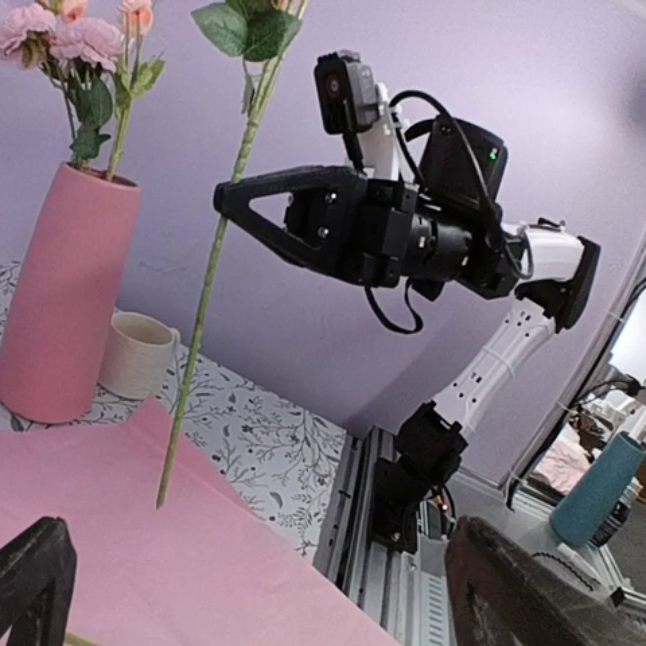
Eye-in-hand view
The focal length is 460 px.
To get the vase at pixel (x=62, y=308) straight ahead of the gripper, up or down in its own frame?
down
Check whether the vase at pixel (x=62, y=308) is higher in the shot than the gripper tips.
yes
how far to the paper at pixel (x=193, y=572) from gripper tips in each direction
6.1 centimetres to the left, 28.1 centimetres down and 17.1 centimetres forward
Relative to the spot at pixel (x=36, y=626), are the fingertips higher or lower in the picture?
higher
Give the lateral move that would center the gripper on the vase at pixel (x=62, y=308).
19.3 centimetres to the left
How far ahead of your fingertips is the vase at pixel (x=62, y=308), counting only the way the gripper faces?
approximately 31.9 centimetres
